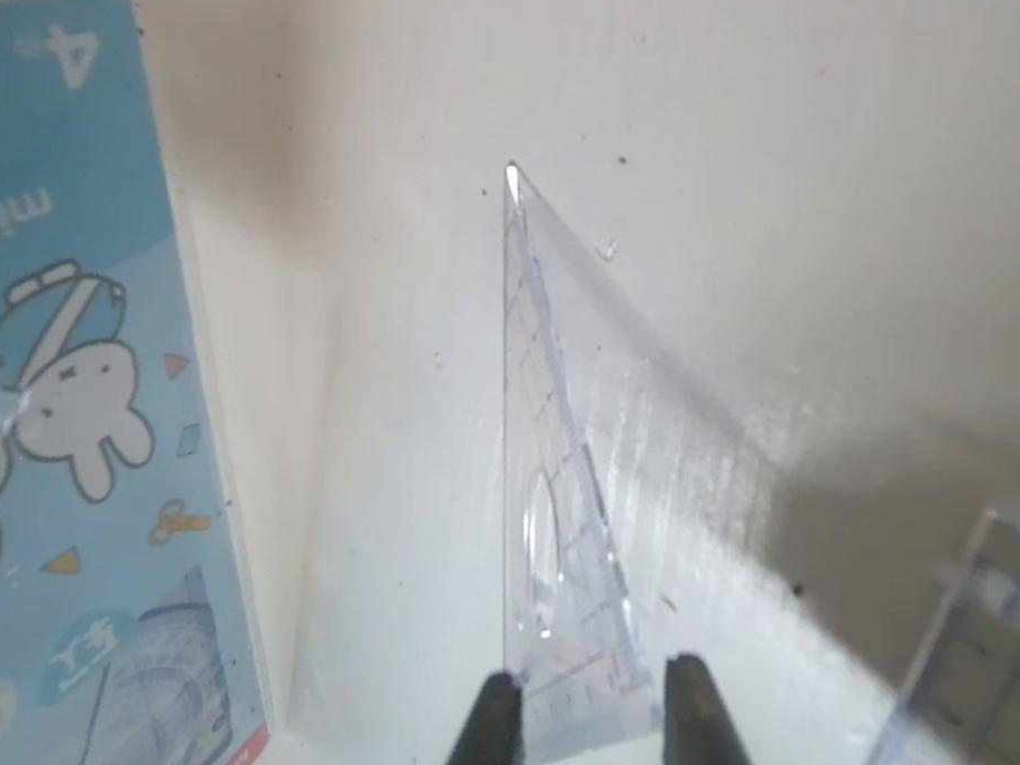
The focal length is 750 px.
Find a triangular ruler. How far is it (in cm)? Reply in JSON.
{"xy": [576, 661], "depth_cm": 13.1}
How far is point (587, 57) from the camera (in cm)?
10.6
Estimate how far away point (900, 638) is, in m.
0.09
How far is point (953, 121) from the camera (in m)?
0.08
